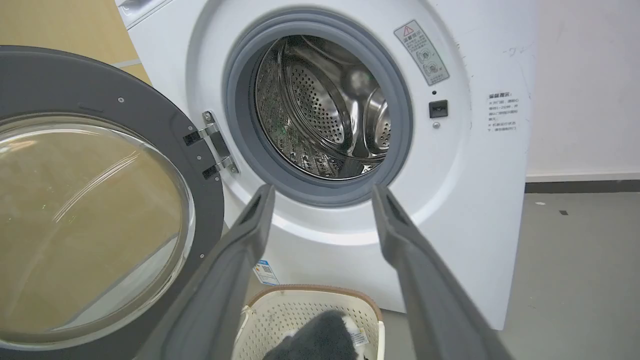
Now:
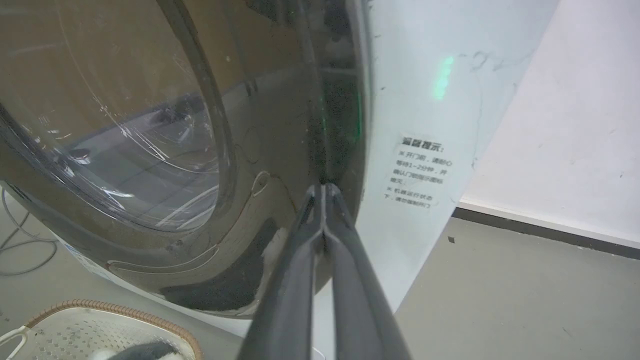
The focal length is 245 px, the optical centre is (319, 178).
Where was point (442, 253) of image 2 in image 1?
[557, 227]
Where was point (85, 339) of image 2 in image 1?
[277, 322]
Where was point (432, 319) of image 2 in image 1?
[564, 283]
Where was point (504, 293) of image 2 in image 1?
[637, 249]
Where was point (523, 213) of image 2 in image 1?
[631, 169]
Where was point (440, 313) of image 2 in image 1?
[571, 277]
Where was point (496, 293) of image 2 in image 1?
[627, 250]
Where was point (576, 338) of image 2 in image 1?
out of view
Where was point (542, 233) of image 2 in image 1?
out of view
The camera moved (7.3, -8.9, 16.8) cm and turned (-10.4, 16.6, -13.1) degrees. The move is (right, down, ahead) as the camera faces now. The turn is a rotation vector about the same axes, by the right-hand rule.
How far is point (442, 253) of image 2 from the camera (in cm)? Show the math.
Match in image 1: (557, 227)
Lens distortion: too large to triangulate
Depth by eye ~ 70.3 cm
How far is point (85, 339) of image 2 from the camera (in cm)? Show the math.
Match in image 1: (277, 322)
Lens distortion: too large to triangulate
Depth by eye ~ 37.5 cm
